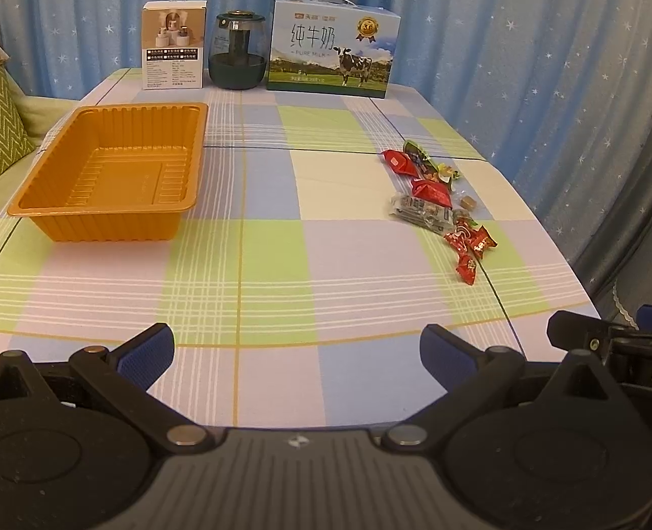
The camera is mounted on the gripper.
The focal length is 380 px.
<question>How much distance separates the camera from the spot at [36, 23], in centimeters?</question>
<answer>Somewhere near 85.5 centimeters.</answer>
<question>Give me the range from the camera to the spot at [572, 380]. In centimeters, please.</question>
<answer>The camera is 7.6 centimeters from the spot at [572, 380].</answer>
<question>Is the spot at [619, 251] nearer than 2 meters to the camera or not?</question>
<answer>Yes.</answer>
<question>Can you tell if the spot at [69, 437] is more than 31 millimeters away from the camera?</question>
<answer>Yes.</answer>
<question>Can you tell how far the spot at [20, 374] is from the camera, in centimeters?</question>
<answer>Close to 6.6 centimeters.</answer>
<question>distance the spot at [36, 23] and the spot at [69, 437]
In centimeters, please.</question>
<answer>Estimated: 158.0 centimeters.</answer>
